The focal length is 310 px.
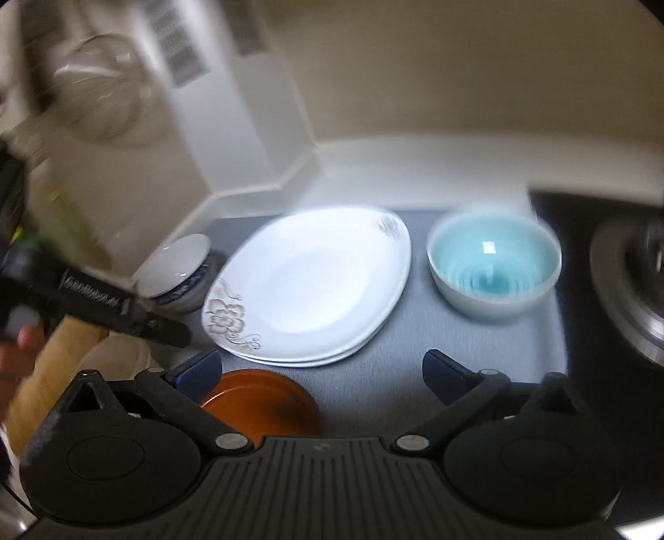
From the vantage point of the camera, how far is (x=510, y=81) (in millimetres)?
317

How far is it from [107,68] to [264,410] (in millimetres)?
439

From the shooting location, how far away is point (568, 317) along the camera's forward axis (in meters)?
0.204

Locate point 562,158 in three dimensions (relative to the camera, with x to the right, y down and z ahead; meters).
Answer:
(0.366, -0.183, 0.343)

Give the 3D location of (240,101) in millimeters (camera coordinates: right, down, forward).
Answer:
(-114, -242, 365)

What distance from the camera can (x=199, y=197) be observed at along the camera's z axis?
491 mm

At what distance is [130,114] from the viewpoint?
32.4cm

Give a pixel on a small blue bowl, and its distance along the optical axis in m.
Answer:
(493, 261), 0.267 m

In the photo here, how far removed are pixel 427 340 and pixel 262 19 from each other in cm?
51.4

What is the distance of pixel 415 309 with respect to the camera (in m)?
0.270

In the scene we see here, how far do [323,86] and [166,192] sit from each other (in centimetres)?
30.7

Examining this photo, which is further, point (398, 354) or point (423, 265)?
point (423, 265)

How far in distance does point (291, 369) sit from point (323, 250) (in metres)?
0.151

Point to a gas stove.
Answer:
[631,291]

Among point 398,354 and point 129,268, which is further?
point 129,268

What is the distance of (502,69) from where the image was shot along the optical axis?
31.0cm

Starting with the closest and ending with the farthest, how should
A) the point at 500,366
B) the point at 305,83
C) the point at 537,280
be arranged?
1. the point at 500,366
2. the point at 537,280
3. the point at 305,83

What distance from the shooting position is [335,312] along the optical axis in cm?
29.0

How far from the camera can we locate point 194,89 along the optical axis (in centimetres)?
36.6

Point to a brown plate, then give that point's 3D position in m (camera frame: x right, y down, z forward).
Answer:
(262,399), at (-0.053, 0.103, 0.246)
